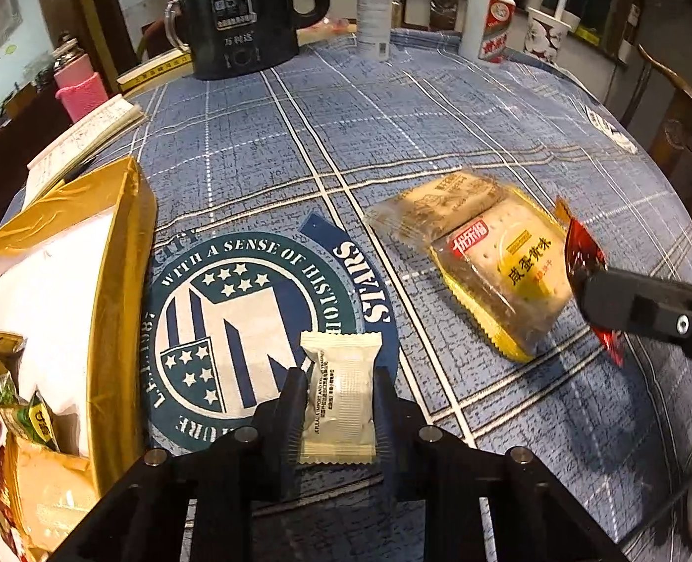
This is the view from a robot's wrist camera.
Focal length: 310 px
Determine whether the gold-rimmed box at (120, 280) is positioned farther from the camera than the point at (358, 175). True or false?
False
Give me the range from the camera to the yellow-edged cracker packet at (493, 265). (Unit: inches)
Somewhere near 5.4 in.
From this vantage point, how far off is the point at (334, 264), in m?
0.158 m.
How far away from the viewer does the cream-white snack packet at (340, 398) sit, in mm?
Its depth is about 115 mm.
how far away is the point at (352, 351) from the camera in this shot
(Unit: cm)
The camera is 12.7 cm from the point at (352, 351).
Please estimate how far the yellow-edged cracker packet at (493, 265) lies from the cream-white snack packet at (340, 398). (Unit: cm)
I get 9.4 cm.
